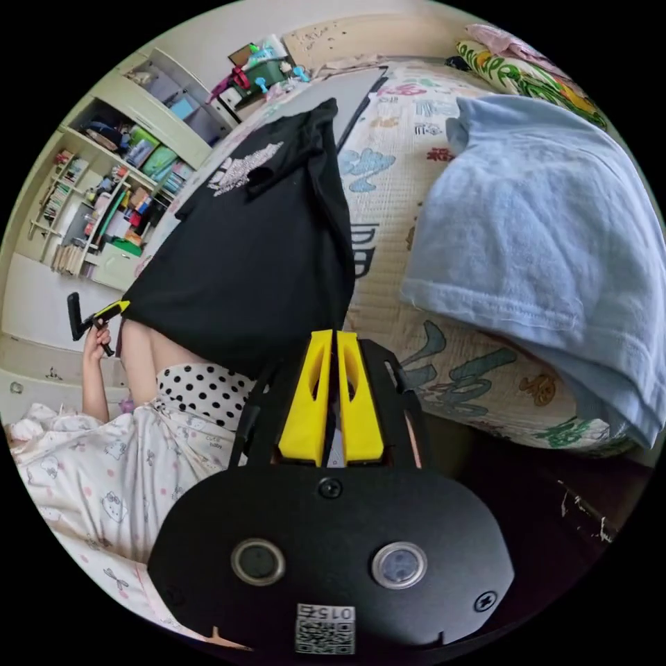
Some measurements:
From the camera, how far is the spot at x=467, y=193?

About 11.3 cm from the camera.

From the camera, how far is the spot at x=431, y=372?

About 23.2 cm from the camera.

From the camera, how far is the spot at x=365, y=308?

About 25.8 cm from the camera.

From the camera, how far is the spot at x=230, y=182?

About 41.6 cm from the camera.

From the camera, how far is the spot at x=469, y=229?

About 11.3 cm from the camera.

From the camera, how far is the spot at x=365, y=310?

About 25.8 cm from the camera.

